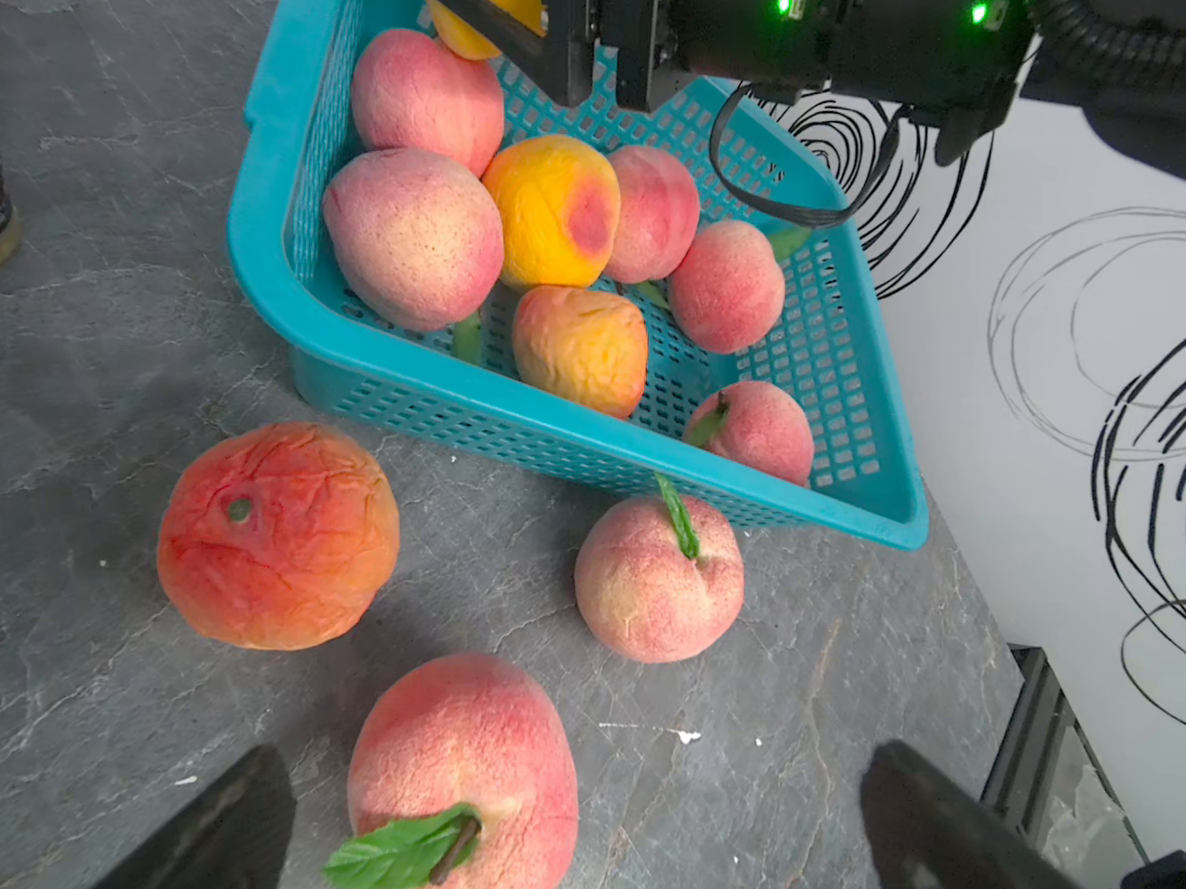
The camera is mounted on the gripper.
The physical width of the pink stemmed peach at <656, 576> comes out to 8 centimeters.
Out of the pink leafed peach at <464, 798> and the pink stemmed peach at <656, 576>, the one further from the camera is the pink stemmed peach.
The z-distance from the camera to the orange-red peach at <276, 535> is 18 centimeters.
